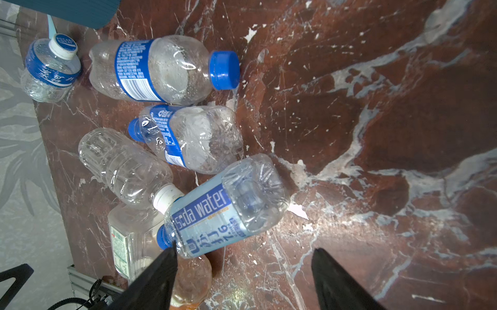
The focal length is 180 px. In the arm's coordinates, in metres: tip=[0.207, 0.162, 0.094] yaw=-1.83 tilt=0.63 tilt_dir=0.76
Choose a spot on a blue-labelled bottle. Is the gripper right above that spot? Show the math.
Blue-labelled bottle: pixel (239, 203)
Where the gripper would land: (265, 227)
Error right in the image ≈ -0.018 m
Error up in the image ≈ 0.014 m
Image right, in the arm's axes = (cos(yaw), sin(yaw)) = (cos(-1.83), sin(-1.83)) = (-0.256, -0.967)
Image up, in the arm's axes = (-sin(yaw), cos(yaw)) = (0.967, -0.256)
Move = error right × image right + error up × image up = -0.018 × (-0.256, -0.967) + 0.014 × (0.967, -0.256) = (0.018, 0.014) m
Goal = tip + move = (0.207, 0.162) + (0.018, 0.014) = (0.225, 0.176) m
Distance to move = √(0.018² + 0.014²) = 0.023 m
Lined up (within 0.02 m)? 0.023 ≥ 0.02, so no
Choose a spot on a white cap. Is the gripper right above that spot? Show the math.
White cap: pixel (168, 194)
Where the gripper would land: (265, 227)
Error right in the image ≈ -0.125 m
Error up in the image ≈ -0.005 m, ignoring height (the point only appears above the landing spot because of the viewpoint)
Image right, in the arm's axes = (cos(yaw), sin(yaw)) = (cos(-1.83), sin(-1.83)) = (-0.256, -0.967)
Image up, in the arm's axes = (-sin(yaw), cos(yaw)) = (0.967, -0.256)
Move = error right × image right + error up × image up = -0.125 × (-0.256, -0.967) + (-0.005) × (0.967, -0.256) = (0.027, 0.122) m
Goal = tip + move = (0.207, 0.162) + (0.027, 0.122) = (0.234, 0.284) m
Distance to move = √(0.027² + 0.122²) = 0.125 m
Lined up (within 0.02 m)? 0.125 ≥ 0.02, so no
